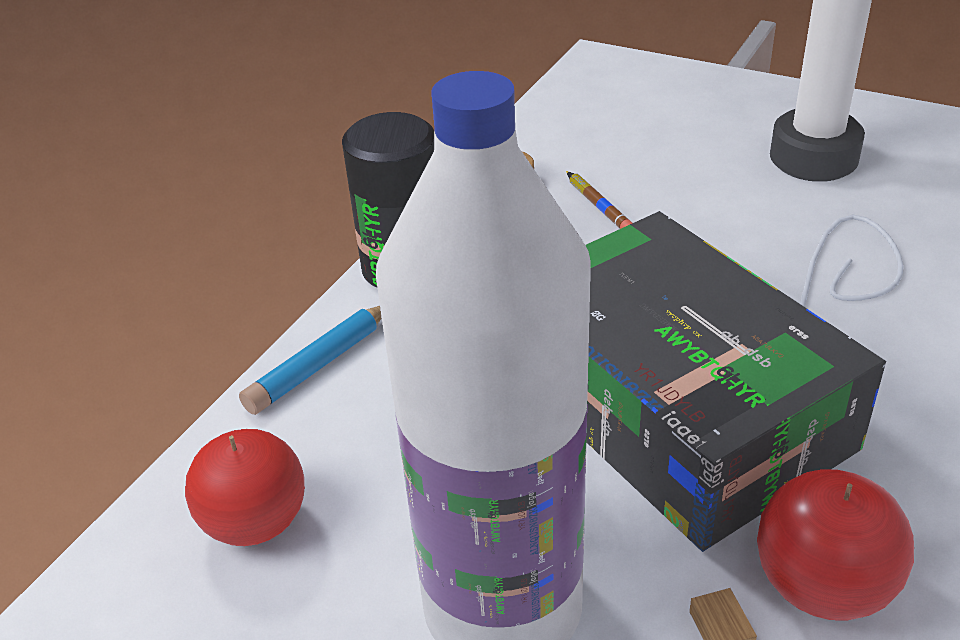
Tell me: the spot at pixel (205, 471) or the bottle near (489, 376), which is nearer the camera? Format: JSON

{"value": "bottle near (489, 376)"}

What's the distance from my viewpoint to the marker near (309, 360) (centimeters)? Format: JSON

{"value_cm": 71}

what is distance of the pen near (598, 200) to the camera
In centimeters, please. Format: JSON

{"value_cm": 86}

